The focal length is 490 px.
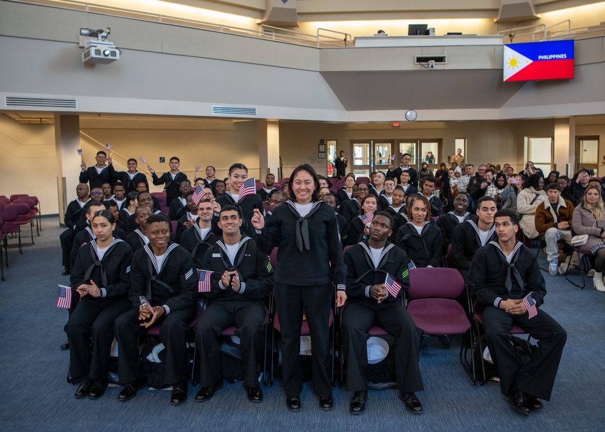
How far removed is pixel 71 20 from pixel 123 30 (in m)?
1.10

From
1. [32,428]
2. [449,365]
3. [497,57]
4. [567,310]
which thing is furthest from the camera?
[497,57]

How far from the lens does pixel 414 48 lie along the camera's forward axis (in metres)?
14.5

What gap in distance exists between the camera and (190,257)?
4.04 metres

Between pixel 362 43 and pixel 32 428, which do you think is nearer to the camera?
pixel 32 428

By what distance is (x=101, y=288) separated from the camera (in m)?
3.94

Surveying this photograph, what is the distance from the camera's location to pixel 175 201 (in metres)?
7.70

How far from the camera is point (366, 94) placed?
1530cm

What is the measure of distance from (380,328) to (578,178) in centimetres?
638

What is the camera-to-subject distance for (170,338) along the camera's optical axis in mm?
3668

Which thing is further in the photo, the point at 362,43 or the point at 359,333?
the point at 362,43

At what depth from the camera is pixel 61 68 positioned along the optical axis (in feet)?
33.1

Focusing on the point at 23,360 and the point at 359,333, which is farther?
the point at 23,360

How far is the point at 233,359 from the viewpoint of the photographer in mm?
3852

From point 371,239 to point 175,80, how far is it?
9.31m

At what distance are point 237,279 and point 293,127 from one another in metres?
16.3

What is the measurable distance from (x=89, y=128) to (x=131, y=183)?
22.1 feet

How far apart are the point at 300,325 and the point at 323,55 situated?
1223 centimetres

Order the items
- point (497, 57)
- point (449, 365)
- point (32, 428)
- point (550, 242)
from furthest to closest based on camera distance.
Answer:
1. point (497, 57)
2. point (550, 242)
3. point (449, 365)
4. point (32, 428)

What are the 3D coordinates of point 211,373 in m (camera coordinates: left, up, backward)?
(0.68, -1.18, -3.66)

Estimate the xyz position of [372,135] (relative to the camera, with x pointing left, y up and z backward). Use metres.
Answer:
(-2.95, 3.35, -20.42)

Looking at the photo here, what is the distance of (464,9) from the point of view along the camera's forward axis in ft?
59.2

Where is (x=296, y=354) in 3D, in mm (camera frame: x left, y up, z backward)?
(46, -1008, -3543)
